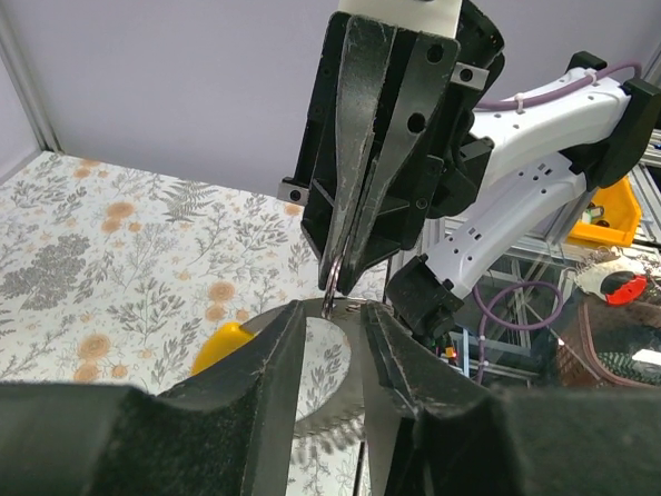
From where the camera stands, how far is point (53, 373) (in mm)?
542

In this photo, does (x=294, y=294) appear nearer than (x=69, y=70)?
Yes

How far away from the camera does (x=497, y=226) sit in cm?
49.1

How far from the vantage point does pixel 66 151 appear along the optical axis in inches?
36.31

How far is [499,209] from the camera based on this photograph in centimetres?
49.6

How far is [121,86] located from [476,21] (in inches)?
28.69

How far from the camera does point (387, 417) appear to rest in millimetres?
72

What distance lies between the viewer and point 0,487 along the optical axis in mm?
29

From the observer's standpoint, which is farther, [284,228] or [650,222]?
[650,222]

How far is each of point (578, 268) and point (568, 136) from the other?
0.467 m

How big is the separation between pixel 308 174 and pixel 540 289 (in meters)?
0.627

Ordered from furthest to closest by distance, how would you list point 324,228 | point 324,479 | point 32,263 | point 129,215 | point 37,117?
1. point 37,117
2. point 129,215
3. point 32,263
4. point 324,479
5. point 324,228

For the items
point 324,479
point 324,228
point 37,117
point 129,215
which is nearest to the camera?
point 324,228

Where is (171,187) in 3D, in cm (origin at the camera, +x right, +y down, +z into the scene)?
(-29.8, -11.4, 82.2)

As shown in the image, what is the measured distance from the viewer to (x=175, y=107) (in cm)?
80.2

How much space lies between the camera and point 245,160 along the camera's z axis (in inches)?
33.42

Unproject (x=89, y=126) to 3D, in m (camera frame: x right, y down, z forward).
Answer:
(-0.477, -0.241, 0.866)

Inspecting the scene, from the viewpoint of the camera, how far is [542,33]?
0.609 m

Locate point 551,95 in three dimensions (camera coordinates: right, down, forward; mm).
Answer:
(200, -139, 386)

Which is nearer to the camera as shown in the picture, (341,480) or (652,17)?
(341,480)

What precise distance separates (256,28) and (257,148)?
0.214 m

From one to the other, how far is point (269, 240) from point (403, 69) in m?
0.575

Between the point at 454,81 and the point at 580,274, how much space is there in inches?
27.26
